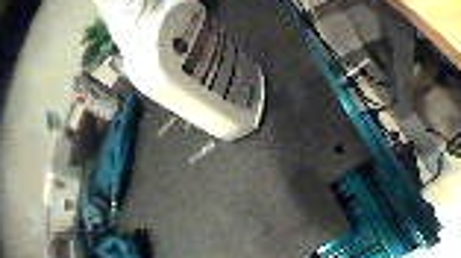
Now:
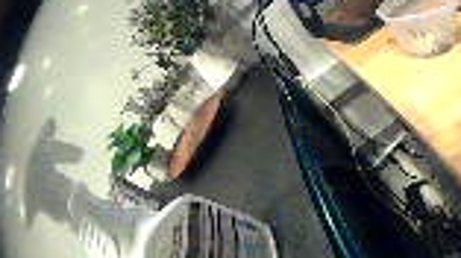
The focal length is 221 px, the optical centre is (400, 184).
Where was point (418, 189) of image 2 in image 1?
[376, 114]
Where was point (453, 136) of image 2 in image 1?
[435, 12]
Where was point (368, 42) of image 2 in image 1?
out of view
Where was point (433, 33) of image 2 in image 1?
out of view
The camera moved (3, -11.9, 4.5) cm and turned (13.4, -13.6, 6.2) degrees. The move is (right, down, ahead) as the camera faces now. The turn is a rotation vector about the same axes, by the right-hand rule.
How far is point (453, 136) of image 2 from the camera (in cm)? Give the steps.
In image 1: (435, 12)
Lens distortion: too large to triangulate
Depth by eye ≈ 22.7 cm
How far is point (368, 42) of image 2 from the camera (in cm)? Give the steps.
In image 1: out of view, so can't triangulate
Depth by eye ≈ 37.5 cm
